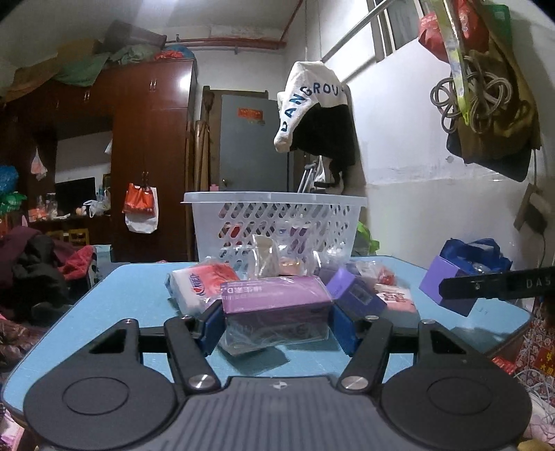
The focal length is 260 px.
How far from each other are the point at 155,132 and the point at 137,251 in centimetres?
112.8

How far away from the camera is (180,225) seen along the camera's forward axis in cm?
226.3

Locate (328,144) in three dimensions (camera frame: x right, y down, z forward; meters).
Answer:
(0.271, -0.551, 1.295)

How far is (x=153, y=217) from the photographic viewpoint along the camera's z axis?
2.133 m

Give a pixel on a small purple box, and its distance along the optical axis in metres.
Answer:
(353, 291), 0.220 metres

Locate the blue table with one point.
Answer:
[103, 312]

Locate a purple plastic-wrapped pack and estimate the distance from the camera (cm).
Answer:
(273, 301), 13.3 cm

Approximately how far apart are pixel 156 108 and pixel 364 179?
1988 mm

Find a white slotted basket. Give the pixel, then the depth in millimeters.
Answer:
(273, 222), 348 millimeters

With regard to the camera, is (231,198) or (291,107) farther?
(291,107)

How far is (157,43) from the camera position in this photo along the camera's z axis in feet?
6.403

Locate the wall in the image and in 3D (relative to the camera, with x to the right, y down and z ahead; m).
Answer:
[388, 116], at (0.527, -0.627, 1.038)

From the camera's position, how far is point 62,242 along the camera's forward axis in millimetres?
902

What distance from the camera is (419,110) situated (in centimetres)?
83.7

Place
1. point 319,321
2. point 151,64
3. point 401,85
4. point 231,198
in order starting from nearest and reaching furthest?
point 319,321
point 231,198
point 401,85
point 151,64

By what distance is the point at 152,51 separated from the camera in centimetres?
184.4

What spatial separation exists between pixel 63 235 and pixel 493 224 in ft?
10.169

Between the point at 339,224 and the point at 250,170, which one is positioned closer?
the point at 339,224

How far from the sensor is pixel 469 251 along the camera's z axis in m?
0.658

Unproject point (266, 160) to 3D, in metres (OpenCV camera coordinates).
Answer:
(-0.119, -0.931, 2.651)

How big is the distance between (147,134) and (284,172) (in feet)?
4.859

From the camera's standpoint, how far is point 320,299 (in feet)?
0.439

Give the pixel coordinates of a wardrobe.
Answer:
[149, 156]
